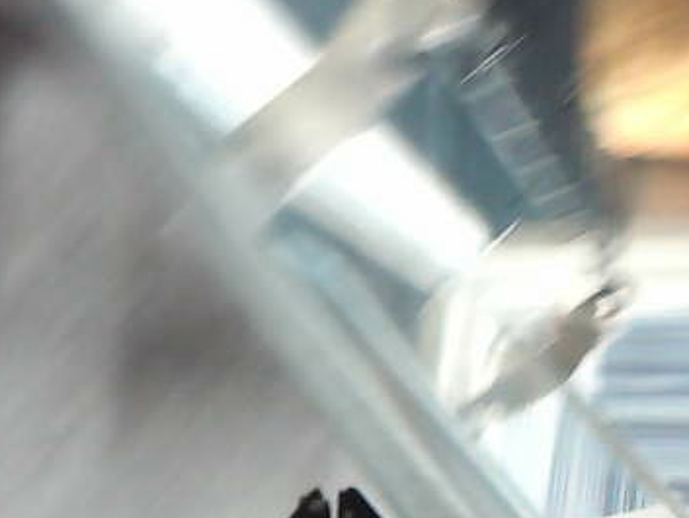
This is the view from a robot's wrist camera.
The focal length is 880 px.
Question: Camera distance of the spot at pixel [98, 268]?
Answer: 224 mm.

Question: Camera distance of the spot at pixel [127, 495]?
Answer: 230 mm.

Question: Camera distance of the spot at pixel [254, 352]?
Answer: 293 mm.

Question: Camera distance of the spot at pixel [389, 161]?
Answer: 262 mm.

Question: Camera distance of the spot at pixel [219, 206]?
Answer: 124 mm.

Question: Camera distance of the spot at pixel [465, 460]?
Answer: 103 mm.

